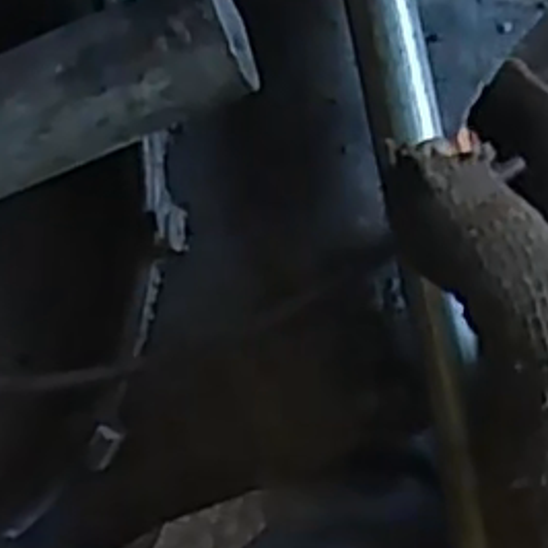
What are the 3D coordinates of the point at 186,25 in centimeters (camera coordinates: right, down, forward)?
(-2.0, -5.8, 28.2)

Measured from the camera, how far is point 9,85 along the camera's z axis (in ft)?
0.95

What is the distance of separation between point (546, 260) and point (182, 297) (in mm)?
111

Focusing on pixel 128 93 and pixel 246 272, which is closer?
pixel 128 93

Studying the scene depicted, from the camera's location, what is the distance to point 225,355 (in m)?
0.33

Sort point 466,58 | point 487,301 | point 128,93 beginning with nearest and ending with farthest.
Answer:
point 487,301 < point 128,93 < point 466,58

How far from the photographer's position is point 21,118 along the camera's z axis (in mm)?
286

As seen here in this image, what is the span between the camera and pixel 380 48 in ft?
0.98

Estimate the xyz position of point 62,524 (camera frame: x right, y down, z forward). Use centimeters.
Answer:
(-5.9, 7.0, 33.8)

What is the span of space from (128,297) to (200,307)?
0.068 feet

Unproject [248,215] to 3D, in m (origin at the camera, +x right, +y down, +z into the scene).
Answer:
(-0.007, -0.016, 0.323)

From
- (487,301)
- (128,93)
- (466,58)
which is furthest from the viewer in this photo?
(466,58)

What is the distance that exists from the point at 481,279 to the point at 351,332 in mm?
74

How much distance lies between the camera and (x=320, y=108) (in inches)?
12.70

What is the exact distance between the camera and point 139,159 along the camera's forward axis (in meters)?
0.32

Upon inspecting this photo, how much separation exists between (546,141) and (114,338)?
0.13 meters

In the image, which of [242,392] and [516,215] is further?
[242,392]

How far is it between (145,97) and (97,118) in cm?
1.2

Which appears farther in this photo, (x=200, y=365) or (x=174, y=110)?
(x=200, y=365)

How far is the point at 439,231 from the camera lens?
26.1cm

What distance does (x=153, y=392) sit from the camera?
0.33 meters

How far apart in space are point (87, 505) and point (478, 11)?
6.74 inches

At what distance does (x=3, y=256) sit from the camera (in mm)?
337
